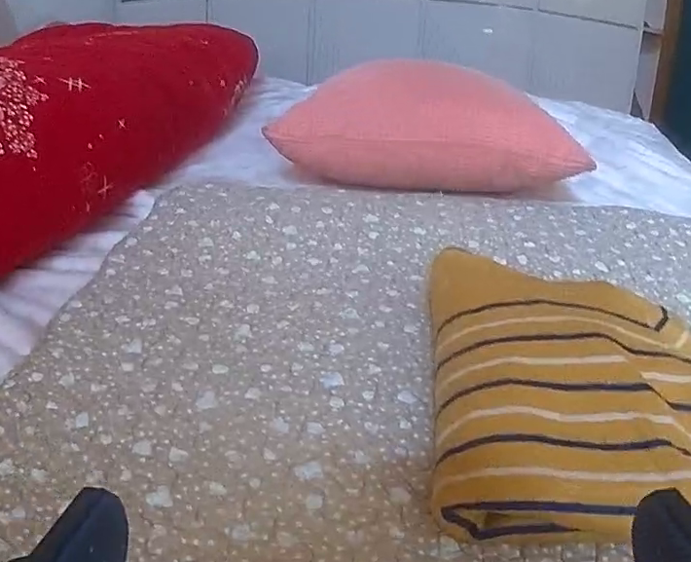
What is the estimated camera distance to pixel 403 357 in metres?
0.466

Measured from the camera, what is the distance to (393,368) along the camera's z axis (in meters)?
0.454

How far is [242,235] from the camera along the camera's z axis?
0.651 metres

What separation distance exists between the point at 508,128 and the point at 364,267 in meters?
0.278

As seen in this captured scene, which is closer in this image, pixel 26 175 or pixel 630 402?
pixel 630 402

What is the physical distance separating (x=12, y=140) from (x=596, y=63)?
6.962 feet

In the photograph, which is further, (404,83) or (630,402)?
(404,83)

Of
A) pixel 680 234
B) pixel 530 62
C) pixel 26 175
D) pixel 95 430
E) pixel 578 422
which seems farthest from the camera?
pixel 530 62

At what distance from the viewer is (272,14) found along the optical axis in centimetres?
215.9

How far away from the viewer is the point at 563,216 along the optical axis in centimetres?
73.6

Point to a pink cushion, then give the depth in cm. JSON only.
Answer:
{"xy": [427, 128], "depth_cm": 72.6}

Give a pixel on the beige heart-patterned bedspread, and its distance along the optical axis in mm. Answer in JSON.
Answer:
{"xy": [242, 444], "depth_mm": 379}

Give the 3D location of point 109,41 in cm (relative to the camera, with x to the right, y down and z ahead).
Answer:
(-36.0, -36.5, 81.0)

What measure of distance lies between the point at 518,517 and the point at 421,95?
0.587 meters

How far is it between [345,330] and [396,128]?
33.1 cm

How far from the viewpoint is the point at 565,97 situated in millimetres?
2132

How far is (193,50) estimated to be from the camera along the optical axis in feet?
3.246

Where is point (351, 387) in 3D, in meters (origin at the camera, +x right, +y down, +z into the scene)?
(0.004, 0.077, 0.432)

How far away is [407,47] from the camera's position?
213.9 centimetres
